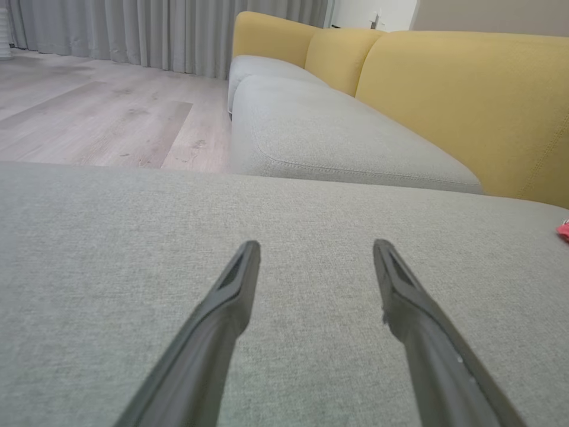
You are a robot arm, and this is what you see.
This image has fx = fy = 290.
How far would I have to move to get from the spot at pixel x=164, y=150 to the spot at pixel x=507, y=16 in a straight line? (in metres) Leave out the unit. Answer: 1.46
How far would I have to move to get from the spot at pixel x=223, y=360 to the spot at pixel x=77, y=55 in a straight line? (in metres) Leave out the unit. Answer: 4.00
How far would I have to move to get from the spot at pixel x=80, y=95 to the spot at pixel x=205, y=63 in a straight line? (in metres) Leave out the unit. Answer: 1.71
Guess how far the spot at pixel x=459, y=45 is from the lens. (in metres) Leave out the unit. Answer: 0.84
